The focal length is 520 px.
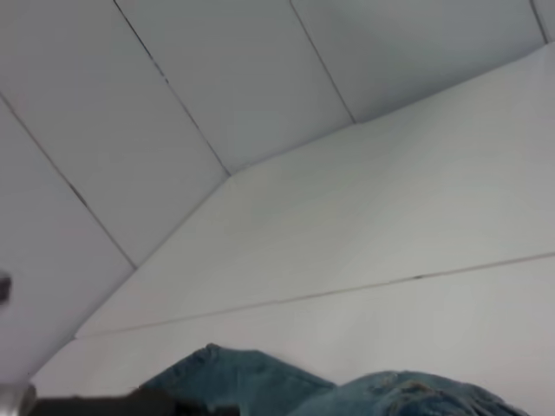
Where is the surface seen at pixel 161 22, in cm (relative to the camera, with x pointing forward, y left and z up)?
(115.2, 26.3, 40.8)

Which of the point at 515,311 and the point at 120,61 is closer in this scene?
the point at 515,311

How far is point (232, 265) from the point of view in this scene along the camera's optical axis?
2.696 feet

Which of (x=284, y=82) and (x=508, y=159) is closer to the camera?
(x=508, y=159)

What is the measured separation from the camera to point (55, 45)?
1027 millimetres

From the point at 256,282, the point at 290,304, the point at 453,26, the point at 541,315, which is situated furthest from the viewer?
the point at 453,26

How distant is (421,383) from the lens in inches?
15.26

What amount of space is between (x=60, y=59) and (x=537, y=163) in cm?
87.5

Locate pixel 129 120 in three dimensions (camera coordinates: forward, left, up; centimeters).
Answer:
(112.8, 32.7, 18.9)

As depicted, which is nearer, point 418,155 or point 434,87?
point 418,155

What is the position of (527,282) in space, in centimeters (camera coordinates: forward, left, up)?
(43.3, -20.0, -6.0)

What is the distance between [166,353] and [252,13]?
0.702 meters

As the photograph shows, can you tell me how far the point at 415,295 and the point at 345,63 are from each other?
2.178ft

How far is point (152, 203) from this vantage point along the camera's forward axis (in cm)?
113.9

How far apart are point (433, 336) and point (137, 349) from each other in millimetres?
464

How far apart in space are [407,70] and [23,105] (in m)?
0.714

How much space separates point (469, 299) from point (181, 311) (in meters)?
0.453

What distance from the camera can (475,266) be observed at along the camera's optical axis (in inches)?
19.25

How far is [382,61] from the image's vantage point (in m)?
1.018

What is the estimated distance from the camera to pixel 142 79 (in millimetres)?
1170

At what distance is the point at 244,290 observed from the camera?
2.359ft

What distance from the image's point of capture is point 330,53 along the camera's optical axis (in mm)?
1050

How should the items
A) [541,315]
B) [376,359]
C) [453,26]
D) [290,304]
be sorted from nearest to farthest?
1. [541,315]
2. [376,359]
3. [290,304]
4. [453,26]
